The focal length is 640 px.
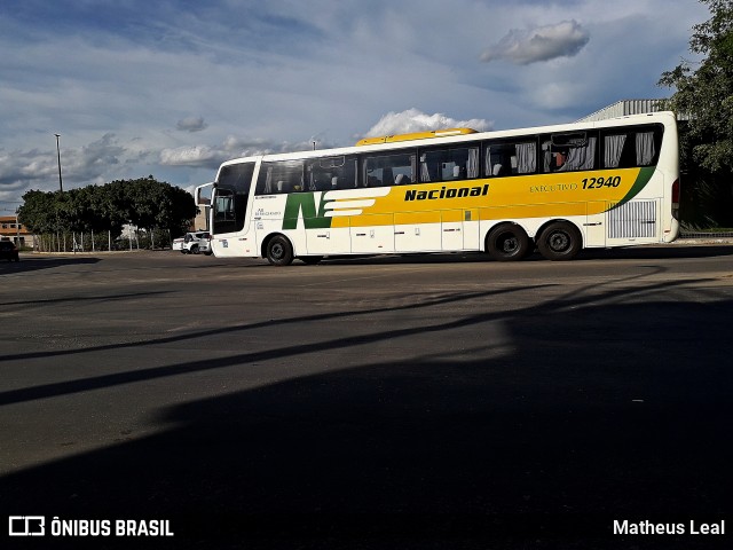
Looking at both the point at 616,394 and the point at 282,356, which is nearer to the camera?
the point at 616,394

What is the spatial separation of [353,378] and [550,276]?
857 cm

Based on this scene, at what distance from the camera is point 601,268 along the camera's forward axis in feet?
46.5

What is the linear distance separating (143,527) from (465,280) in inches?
425

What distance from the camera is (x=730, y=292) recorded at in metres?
9.84

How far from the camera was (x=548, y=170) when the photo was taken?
17094 millimetres

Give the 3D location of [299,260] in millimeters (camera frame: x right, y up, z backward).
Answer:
(-2506, 535, -23797)

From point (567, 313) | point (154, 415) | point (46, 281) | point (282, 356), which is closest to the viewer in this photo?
point (154, 415)

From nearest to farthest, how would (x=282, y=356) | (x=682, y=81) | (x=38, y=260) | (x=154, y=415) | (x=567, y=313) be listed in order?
(x=154, y=415) < (x=282, y=356) < (x=567, y=313) < (x=682, y=81) < (x=38, y=260)

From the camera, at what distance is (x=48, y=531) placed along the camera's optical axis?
2.79 meters

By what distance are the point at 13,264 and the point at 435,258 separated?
76.9 feet

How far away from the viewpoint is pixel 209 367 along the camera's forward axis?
596 cm

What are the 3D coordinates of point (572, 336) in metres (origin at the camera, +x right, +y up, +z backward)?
(2.23, -0.66, -6.89)

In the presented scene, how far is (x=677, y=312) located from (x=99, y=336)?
7.36m

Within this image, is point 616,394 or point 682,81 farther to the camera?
point 682,81

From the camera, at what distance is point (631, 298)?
9.47m

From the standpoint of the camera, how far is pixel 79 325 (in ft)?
29.6

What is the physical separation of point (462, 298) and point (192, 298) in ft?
16.8

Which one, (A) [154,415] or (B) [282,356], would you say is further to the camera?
(B) [282,356]

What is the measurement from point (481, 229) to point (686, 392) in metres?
13.5

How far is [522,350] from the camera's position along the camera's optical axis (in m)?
6.28

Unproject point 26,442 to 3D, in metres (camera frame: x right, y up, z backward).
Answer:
(-2.11, -1.04, -3.95)

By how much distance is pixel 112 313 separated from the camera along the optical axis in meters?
10.3
